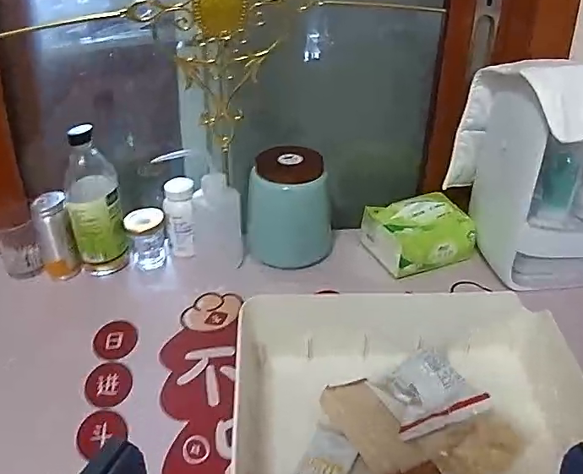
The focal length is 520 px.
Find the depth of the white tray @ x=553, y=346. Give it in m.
0.452 m.
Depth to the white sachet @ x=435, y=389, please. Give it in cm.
43.8 cm.
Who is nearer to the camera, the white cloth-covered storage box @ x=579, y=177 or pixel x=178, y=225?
The white cloth-covered storage box @ x=579, y=177.
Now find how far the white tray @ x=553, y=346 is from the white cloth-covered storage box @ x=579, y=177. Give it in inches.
9.1 in.
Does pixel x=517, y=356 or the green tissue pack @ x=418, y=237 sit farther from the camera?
The green tissue pack @ x=418, y=237.
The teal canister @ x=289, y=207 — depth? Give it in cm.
61.9 cm.
